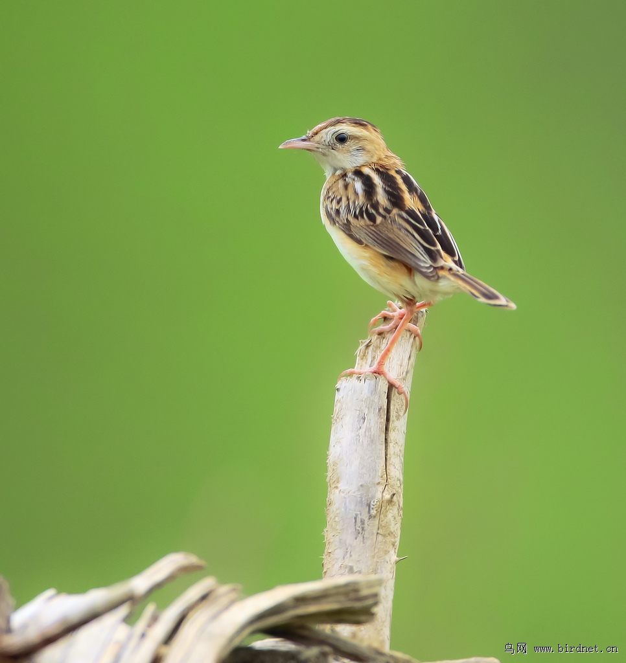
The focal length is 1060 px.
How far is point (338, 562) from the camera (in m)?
0.31
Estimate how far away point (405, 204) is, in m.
0.43
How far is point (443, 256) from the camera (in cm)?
41.0
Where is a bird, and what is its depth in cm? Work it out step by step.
Location: (386, 230)
Opposite edges: (330, 118), (406, 407)
Size in pixels = sqrt((406 - 330)^2 + (407 - 118)^2) = 299 px
True size: about 12.1 cm
Depth = focal length * true size / size in pixels = 1060 * 12.1 / 299 = 42.9 cm
